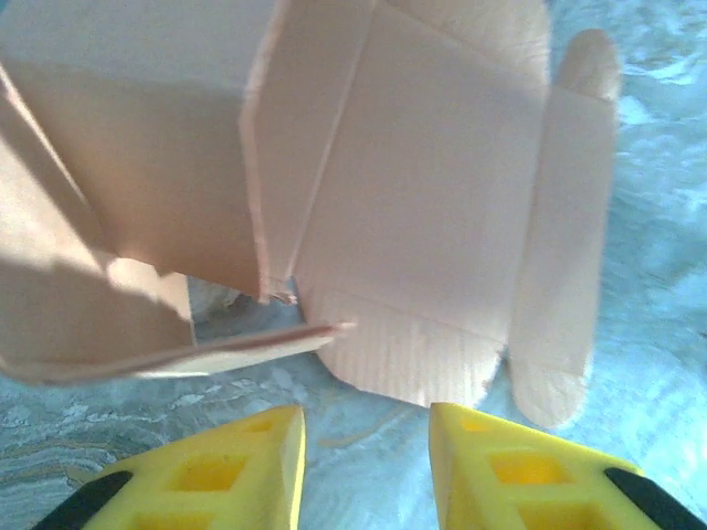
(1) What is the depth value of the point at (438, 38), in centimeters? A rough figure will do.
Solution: 22 cm.
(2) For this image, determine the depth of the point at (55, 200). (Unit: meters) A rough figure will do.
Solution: 0.07 m.
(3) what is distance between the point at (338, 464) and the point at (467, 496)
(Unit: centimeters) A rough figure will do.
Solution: 11 cm.
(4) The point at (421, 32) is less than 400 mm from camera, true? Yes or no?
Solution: Yes.
